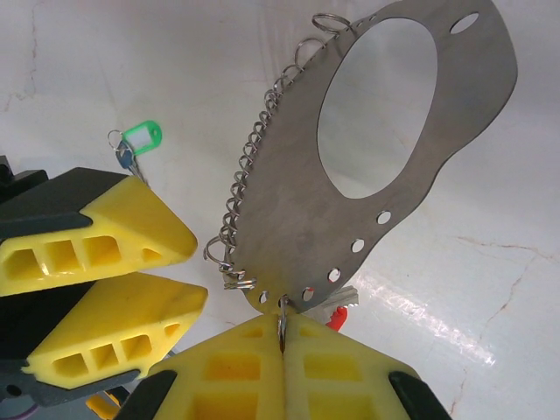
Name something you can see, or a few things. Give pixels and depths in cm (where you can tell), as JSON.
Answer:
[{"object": "keyring", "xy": [283, 325]}, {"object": "green-tagged key", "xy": [140, 139], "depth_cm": 29.5}]

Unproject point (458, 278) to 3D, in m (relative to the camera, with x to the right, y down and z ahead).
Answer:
(0.103, 0.039, 0.196)

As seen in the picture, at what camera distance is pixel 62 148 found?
1.161ft

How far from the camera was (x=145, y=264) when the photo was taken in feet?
0.388

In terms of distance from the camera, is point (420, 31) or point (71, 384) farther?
point (420, 31)

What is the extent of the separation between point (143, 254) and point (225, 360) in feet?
0.197

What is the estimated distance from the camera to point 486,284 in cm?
18.9

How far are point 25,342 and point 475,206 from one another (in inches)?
8.46

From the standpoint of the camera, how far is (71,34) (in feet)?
1.033

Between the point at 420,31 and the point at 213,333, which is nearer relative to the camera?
the point at 420,31

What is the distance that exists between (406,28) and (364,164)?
77 millimetres

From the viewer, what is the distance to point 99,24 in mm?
295

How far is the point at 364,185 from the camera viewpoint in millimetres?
210

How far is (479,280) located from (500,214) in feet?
0.127

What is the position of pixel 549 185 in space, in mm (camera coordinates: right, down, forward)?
(133, -12, 168)

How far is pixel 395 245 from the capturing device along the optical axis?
0.687 feet

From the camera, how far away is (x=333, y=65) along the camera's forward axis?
20.6cm

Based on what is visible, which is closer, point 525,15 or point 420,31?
point 525,15
